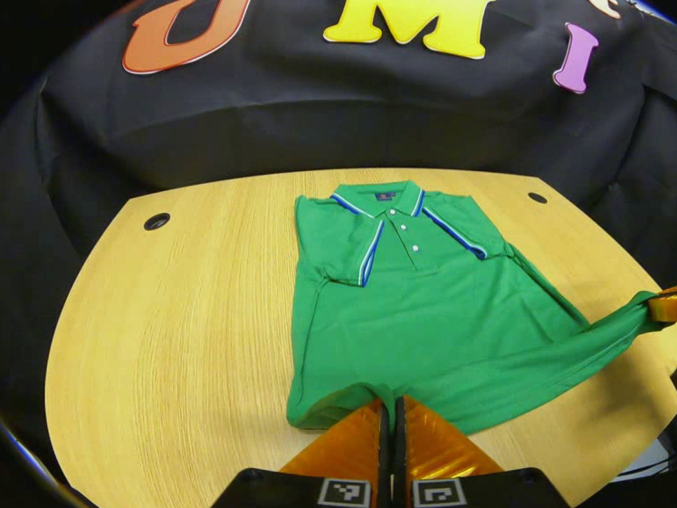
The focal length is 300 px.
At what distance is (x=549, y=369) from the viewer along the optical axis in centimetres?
20.8

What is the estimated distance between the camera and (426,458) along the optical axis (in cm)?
7.5

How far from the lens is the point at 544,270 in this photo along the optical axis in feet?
1.17

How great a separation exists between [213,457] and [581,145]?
1094 millimetres

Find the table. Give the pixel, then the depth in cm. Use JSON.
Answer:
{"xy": [185, 335], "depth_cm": 27.6}

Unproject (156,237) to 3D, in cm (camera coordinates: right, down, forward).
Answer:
(-32.5, -4.3, 43.7)

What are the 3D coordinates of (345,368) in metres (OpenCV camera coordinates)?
(0.003, 0.116, 0.244)

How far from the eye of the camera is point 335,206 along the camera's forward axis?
0.47 meters

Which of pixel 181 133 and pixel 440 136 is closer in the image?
pixel 181 133

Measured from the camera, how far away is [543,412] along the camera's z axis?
186 millimetres

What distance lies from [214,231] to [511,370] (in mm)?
457

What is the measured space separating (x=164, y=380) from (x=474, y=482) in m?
0.29

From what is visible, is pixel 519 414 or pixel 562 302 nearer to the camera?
pixel 519 414

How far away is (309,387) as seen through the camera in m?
0.23

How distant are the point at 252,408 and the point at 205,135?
558 mm

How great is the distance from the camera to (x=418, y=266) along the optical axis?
35.1 cm

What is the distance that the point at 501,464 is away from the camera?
0.15 meters

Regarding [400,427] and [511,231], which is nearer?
[400,427]
